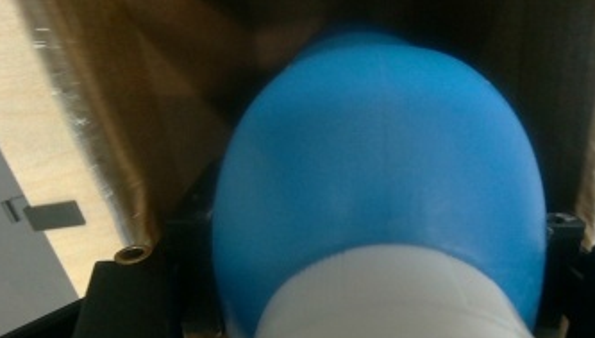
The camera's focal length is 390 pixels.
Hey, which is nearer the camera, point 147,18 or point 431,185? Return JSON.

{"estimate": "point 431,185"}

Give me the range from the camera to point 83,104. Give it in cm. Return JSON.

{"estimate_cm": 7.5}

Find the real distance, not the image one, between point 431,185 and point 535,9. Give it in cm. Return JSON.

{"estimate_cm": 5.4}

What is the direct line distance between point 83,104 and point 469,167 (cm)? Return JSON.

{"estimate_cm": 7.1}

Quick one: depth of point 535,9 (cm)? Return JSON.

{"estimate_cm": 8.4}

